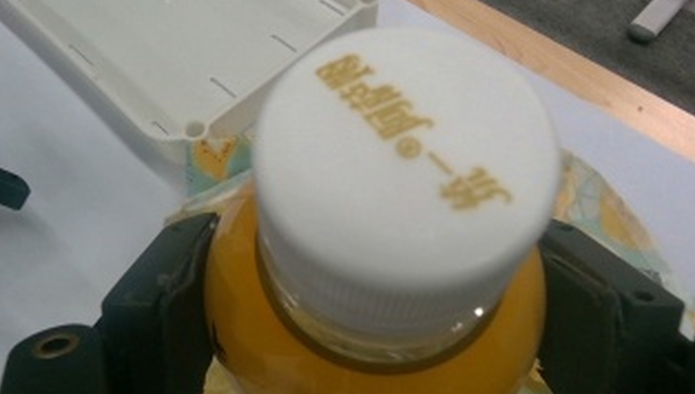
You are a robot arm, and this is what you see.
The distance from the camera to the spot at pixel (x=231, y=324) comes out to 3.0 in.
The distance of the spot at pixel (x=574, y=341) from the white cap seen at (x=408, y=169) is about 1.9 in.
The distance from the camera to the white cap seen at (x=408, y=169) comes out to 2.1 in.
